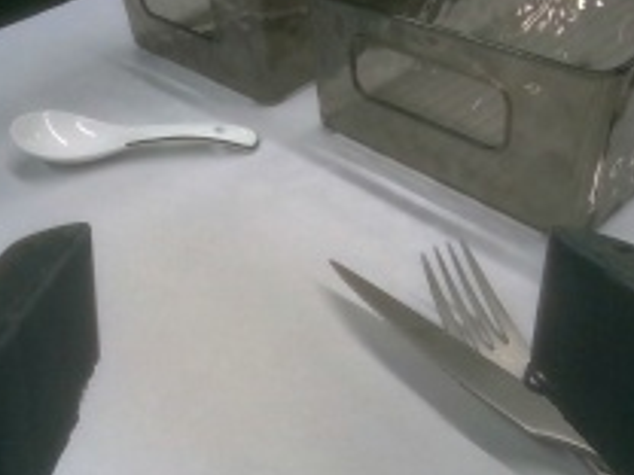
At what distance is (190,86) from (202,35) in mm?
37

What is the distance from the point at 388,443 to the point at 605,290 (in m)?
0.136

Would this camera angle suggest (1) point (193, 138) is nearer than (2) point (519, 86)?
No

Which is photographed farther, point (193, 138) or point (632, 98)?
point (193, 138)

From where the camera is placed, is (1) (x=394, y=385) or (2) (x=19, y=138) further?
(2) (x=19, y=138)

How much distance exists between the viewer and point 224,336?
0.251 m

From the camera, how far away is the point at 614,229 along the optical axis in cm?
27.7

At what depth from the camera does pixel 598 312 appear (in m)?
0.093

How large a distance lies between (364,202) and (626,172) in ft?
0.346

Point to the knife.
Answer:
(464, 372)

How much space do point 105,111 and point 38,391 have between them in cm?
34.7

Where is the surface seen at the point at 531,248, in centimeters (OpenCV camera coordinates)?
(8.5, 0.4, 27.3)

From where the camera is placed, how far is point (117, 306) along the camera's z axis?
26.8 cm

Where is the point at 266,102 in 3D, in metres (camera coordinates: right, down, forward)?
(-0.030, -0.078, 0.378)

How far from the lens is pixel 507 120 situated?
0.846 feet

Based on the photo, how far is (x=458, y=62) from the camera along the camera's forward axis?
25.8 cm

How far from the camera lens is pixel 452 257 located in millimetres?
270

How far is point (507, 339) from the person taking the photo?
0.786 ft
